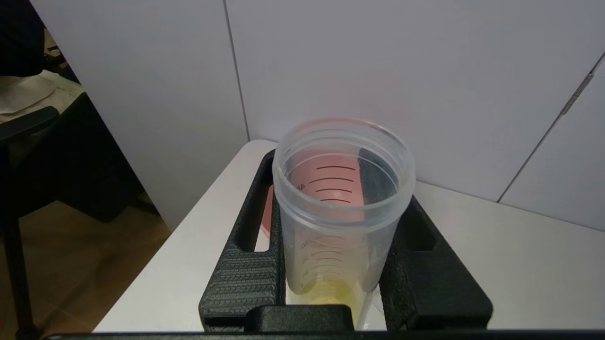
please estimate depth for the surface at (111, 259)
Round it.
122 cm.

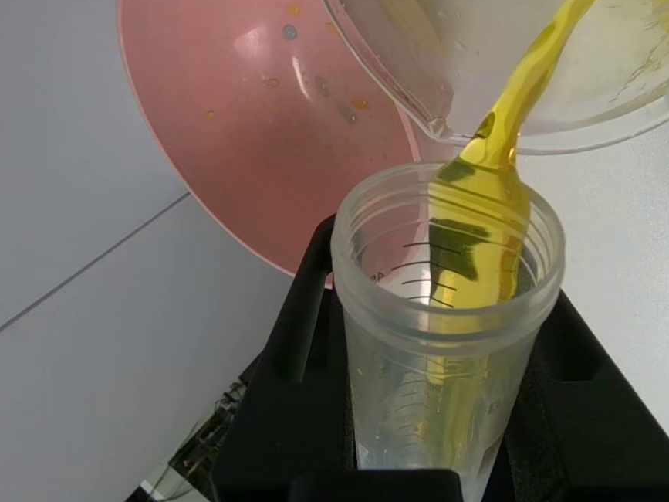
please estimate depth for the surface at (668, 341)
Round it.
23 cm.

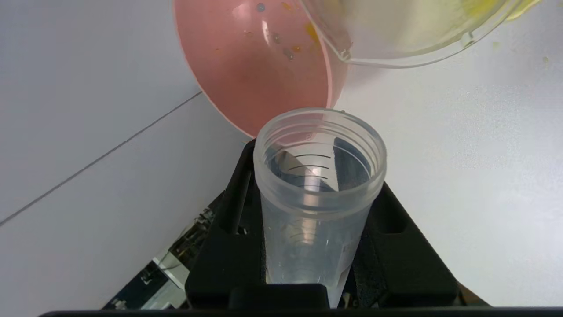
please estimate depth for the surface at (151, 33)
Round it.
29 cm.

